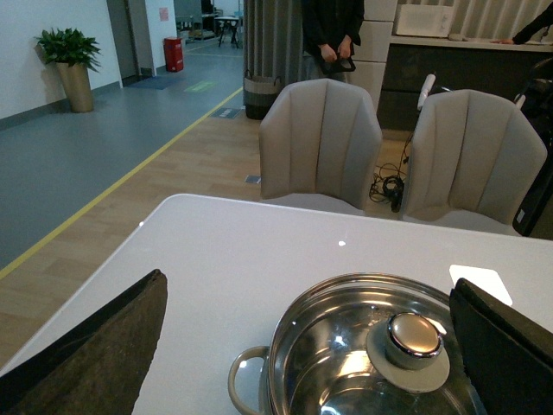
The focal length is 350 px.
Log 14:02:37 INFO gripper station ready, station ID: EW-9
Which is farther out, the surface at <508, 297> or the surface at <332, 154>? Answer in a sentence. Between the surface at <508, 297> and the surface at <332, 154>, the more distant from the lens is the surface at <332, 154>.
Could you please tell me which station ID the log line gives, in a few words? Station ID EW-9
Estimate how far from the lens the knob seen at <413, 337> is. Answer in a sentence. The photo places the knob seen at <413, 337> at a depth of 27.6 cm.
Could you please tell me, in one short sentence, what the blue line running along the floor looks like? The line along the floor is yellow, not blue, and it is long and straight.
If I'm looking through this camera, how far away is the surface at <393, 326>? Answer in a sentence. Judging by eye, the surface at <393, 326> is 28.5 cm from the camera.
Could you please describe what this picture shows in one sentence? A shiny metal pot with a round knob at its centre sits on a white table between two dark gripper fingers, with padded chairs, a potted plant and a person standing in the background of an indoor room.
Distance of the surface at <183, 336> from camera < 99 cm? Yes
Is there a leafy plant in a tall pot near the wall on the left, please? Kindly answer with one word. Yes
